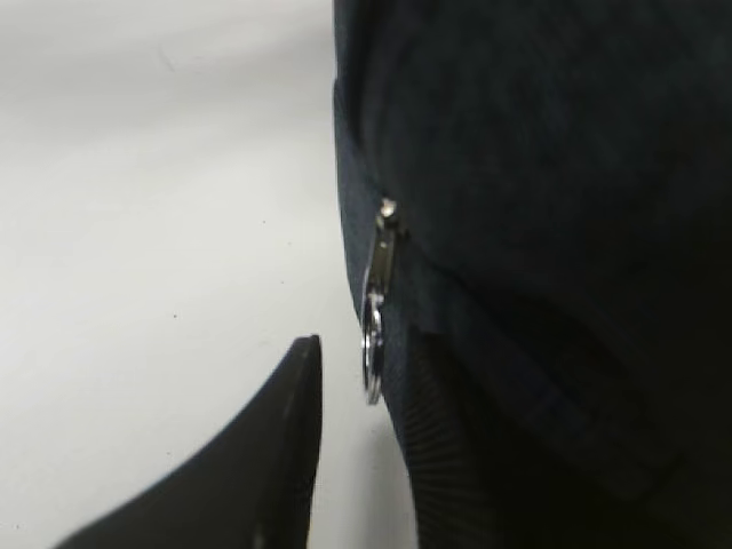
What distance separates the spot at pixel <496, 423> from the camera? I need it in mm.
83mm.

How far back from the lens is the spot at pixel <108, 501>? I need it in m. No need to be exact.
0.16m.

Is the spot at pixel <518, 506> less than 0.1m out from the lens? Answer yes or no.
Yes.

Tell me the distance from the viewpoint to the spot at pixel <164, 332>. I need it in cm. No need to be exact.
20cm.

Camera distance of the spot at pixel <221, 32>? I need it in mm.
347mm.

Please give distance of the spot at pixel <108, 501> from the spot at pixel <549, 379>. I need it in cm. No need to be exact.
14cm.

